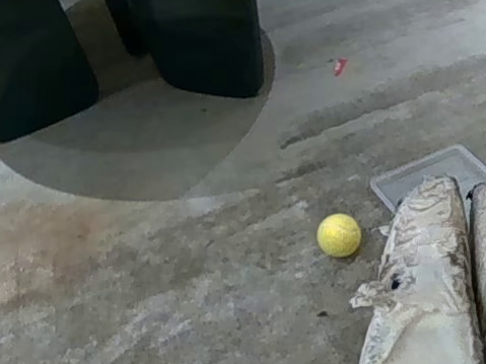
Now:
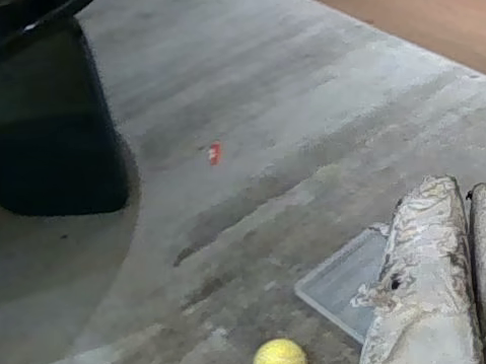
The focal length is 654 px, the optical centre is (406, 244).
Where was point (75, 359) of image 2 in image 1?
[187, 201]
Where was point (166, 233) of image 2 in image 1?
[283, 122]
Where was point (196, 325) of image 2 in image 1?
[285, 196]
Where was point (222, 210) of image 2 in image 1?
[332, 112]
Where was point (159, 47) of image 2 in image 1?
out of view
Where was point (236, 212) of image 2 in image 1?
[343, 116]
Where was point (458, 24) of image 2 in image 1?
out of view
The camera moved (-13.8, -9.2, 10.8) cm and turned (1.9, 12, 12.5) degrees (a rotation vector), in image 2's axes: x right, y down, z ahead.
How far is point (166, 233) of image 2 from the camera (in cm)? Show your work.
In image 1: (283, 122)
Lens distortion: small
Corrected for the turn = (283, 122) rotated by (-1.9, -12, -12.5) degrees = (112, 184)
Disparity in x = 112 - 166 = -54 px
Pixels from centre = 112 - 406 = -294 px
Depth = (focal length · move right - pixels from centre · move ahead) / disparity = (654 · (-13.8) - (-294) · 10.8) / (-54) = (-9025.2 - (-3175.2)) / (-54) = -5850 / (-54) = 108.3 cm
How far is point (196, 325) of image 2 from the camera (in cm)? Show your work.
In image 1: (285, 196)
Lens distortion: small
Corrected for the turn = (285, 196) rotated by (-1.9, -12, -12.5) degrees = (131, 260)
Disparity in x = 131 - 196 = -65 px
Pixels from centre = 131 - 406 = -275 px
Depth = (focal length · move right - pixels from centre · move ahead) / disparity = (654 · (-13.8) - (-275) · 10.8) / (-65) = (-9025.2 - (-2970)) / (-65) = -6055.2 / (-65) = 93.2 cm
